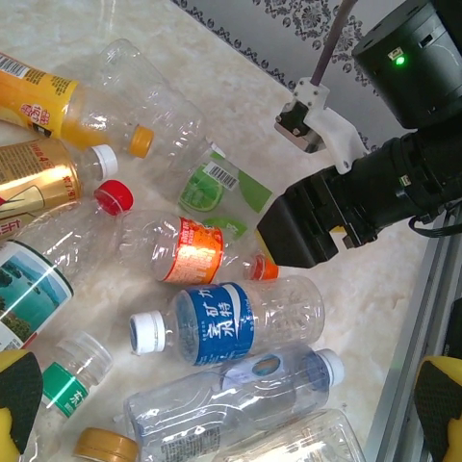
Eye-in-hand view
The sideways correction needed to align the end effector with the green label seen at x=64, y=392 is 10 centimetres left.
The sideways correction needed to align the end effector with the blue-labelled bottle seen at x=215, y=322 is 1 centimetre left.
The sideways correction needed to align the end effector with the white cap seen at x=146, y=324 is 6 centimetres left.
Looking down the gripper's axis, the fingertips are behind the white cap seen at x=146, y=324 by 15 centimetres.
The TCP, moving up or down in the tool frame to center on the green label seen at x=64, y=392, needs to go 12 centimetres down.
Only counting the approach direction, the green label seen at x=64, y=392 is forward of the fingertip plane by 10 centimetres.
Counting only the direction the gripper points, the blue-labelled bottle seen at x=215, y=322 is ahead of the jaw tips by 16 centimetres.
